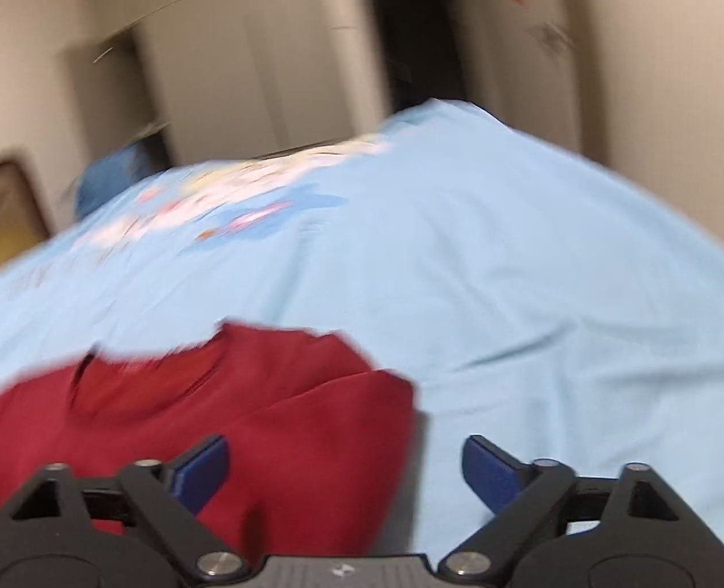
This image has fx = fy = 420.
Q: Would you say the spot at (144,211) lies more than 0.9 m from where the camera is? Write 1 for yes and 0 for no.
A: 1
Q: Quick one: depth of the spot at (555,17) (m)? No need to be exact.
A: approx. 1.5 m
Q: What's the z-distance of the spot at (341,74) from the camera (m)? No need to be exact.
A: approx. 2.4 m
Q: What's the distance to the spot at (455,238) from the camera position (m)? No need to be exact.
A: approx. 0.4 m
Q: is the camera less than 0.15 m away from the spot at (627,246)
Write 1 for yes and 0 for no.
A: 0
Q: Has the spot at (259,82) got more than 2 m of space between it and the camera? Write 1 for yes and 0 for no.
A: 1
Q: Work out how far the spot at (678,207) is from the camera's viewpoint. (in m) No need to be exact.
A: approx. 1.4 m
